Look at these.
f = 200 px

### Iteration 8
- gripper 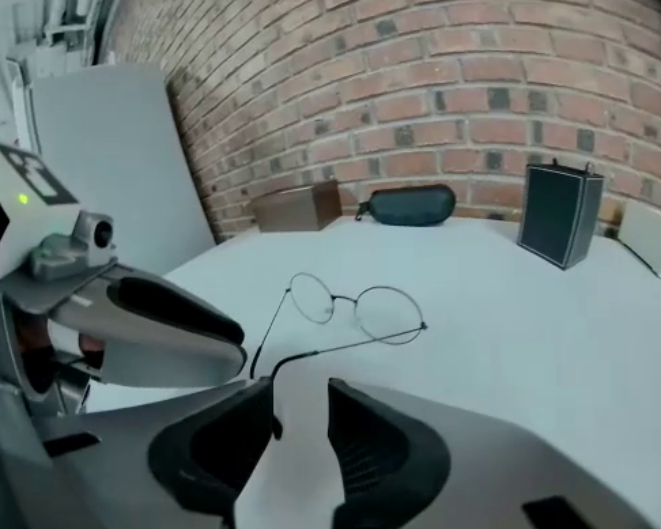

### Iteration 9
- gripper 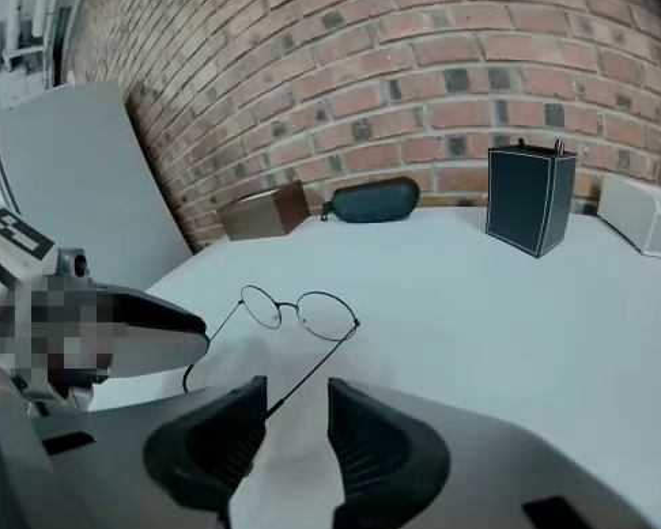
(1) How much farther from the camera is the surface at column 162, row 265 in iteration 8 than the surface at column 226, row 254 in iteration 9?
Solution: 156 mm
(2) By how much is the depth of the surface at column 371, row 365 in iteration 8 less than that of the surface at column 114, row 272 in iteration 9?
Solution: 315 mm
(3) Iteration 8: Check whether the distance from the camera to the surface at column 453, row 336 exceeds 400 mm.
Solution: no
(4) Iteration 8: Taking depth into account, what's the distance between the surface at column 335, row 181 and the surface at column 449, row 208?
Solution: approximately 277 mm
